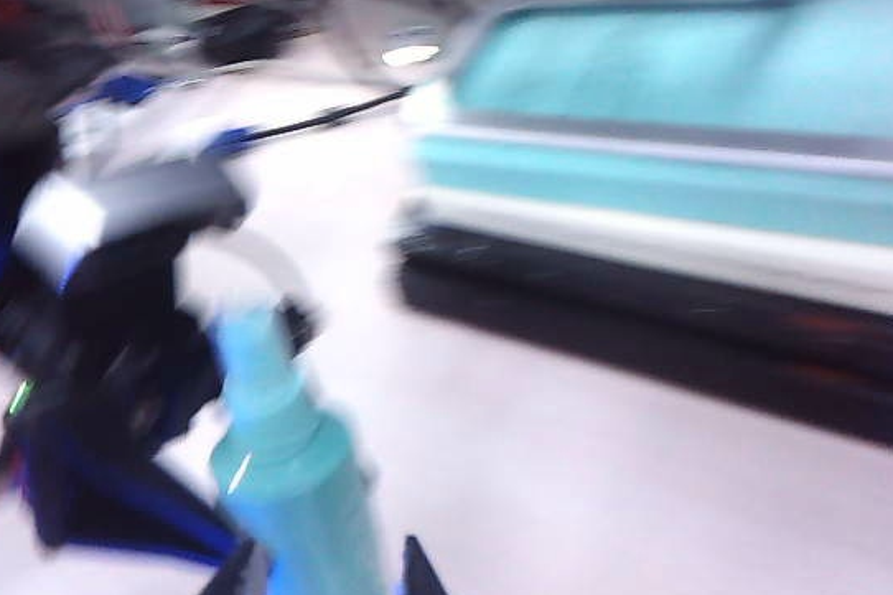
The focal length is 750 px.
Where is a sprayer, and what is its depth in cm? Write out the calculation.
Pixel: (303, 508)
Opposite edges: (221, 503), (358, 451)
Size in the image = √((358 - 221)² + (503 - 451)²) = 147 px
Real size ≈ 4.5 cm
Depth = focal length × real size / size in the image = 750 × 4.5 / 147 = 23.0 cm
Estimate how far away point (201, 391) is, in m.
0.288
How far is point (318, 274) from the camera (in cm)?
51.1
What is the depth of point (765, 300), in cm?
33.5
